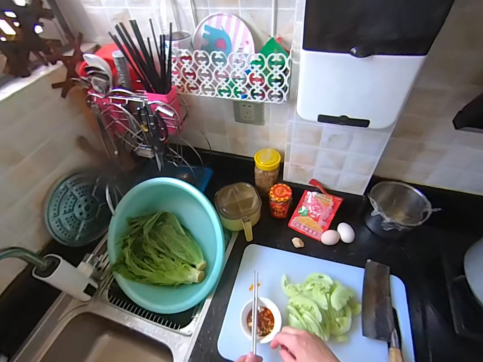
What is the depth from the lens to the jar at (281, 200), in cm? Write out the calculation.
Edge pixels: (280, 183), (280, 218)
Real size across the line of sight: about 11.5 cm
Size in the image = 218 - 183 = 35 px
Focal length: about 250 px
Depth = focal length * real size / size in the image = 250 * 11.5 / 35 = 82.1 cm
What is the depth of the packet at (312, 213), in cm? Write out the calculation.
Edge pixels: (321, 183), (296, 231)
Real size across the line of sight: about 16.9 cm
Size in the image = sqrt((321 - 296)^2 + (231 - 183)^2) = 54 px
Depth = focal length * real size / size in the image = 250 * 16.9 / 54 = 78.2 cm
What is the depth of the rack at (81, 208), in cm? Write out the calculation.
Edge pixels: (78, 171), (78, 247)
Real size across the line of sight: about 23.2 cm
Size in the image = 247 - 171 = 76 px
Depth = focal length * real size / size in the image = 250 * 23.2 / 76 = 76.3 cm
